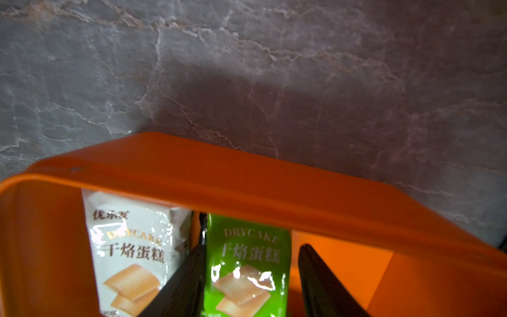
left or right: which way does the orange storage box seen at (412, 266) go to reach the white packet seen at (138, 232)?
left

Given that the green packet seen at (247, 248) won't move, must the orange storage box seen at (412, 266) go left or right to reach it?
left

